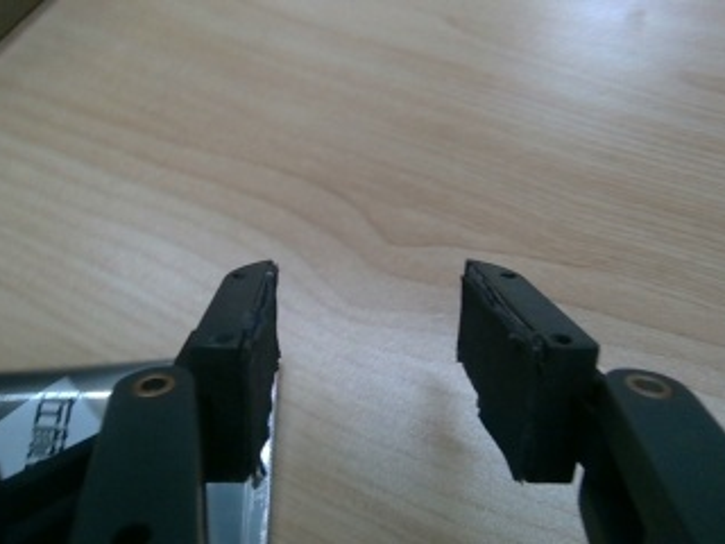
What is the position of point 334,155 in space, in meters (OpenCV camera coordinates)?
(-0.011, -0.043, 0.181)

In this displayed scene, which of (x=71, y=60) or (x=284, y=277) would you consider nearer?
(x=284, y=277)

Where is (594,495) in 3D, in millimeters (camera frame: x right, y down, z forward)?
(32, 30, 69)

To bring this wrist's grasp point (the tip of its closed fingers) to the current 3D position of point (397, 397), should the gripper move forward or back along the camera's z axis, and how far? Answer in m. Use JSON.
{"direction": "forward", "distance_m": 0.029}

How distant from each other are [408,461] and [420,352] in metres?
0.03

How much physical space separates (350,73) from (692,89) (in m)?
0.13

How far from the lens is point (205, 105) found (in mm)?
195

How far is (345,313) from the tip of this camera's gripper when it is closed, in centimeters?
4.1

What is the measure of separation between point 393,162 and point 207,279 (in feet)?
0.25

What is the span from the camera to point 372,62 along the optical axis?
20.1 cm

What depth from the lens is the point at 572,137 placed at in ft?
0.59

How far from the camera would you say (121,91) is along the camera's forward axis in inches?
7.90

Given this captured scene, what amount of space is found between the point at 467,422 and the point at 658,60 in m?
0.16

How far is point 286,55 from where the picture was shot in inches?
8.07

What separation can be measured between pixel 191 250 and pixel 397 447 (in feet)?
0.30

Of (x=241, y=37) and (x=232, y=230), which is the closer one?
(x=232, y=230)

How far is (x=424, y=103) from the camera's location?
19.0cm

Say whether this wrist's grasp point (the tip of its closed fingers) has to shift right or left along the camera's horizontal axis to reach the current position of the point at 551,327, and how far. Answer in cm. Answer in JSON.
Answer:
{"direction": "right", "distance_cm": 2.8}

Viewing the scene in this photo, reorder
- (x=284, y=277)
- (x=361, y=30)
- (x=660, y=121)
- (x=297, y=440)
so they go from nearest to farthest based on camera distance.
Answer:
(x=297, y=440)
(x=284, y=277)
(x=660, y=121)
(x=361, y=30)

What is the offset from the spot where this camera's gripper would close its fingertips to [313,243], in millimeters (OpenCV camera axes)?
(-17, -16, 52)

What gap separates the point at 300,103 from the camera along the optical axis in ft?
0.63

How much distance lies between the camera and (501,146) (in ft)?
0.59

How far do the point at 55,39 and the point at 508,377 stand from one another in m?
0.25

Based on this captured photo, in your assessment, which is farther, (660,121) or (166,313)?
(660,121)

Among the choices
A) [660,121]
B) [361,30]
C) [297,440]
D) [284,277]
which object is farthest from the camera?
[361,30]

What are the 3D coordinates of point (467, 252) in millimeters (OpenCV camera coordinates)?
(33, -6, 161)

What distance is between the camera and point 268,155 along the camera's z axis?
0.597ft
